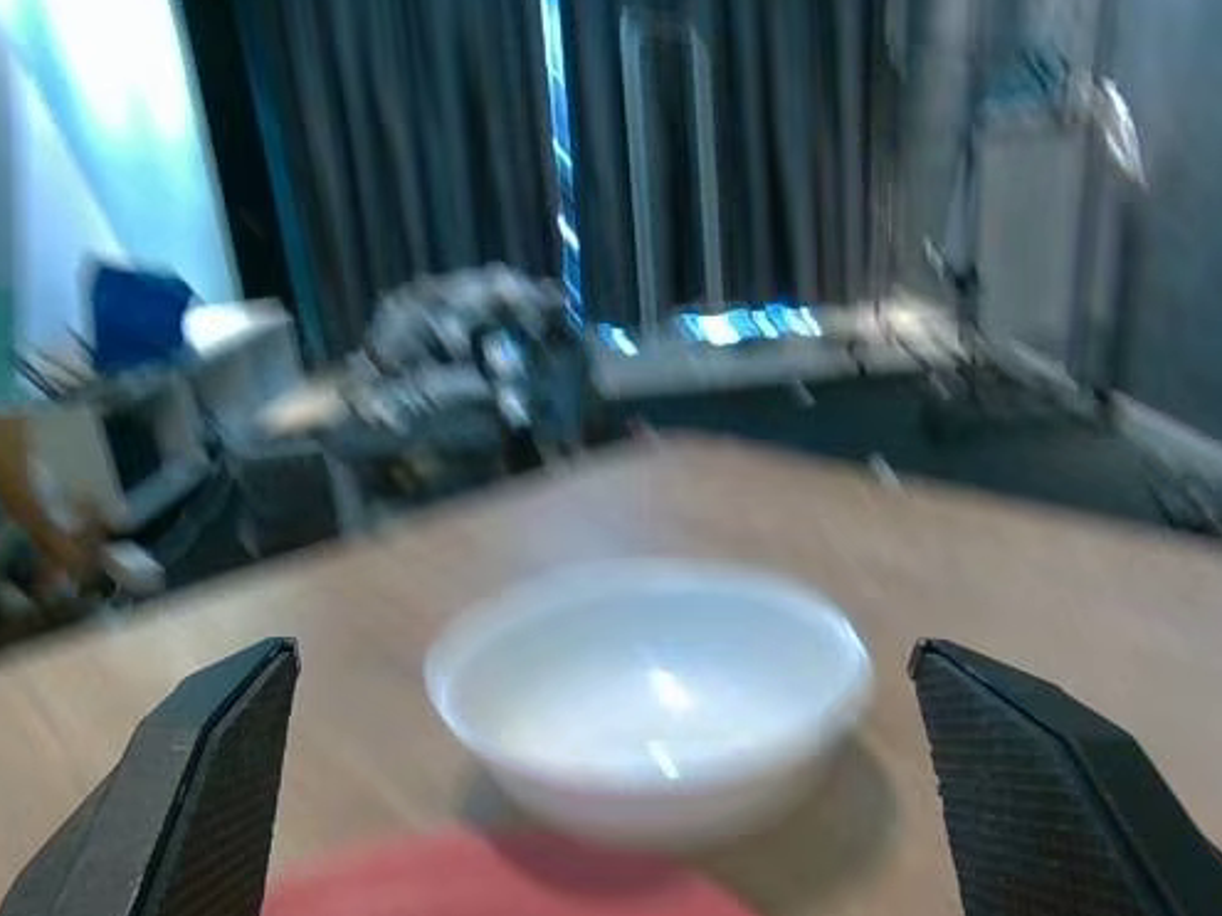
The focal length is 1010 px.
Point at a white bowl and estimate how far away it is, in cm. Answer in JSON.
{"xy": [645, 699], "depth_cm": 39.9}
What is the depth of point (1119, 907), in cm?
7.1
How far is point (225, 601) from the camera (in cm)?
60.4
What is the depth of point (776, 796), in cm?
31.7
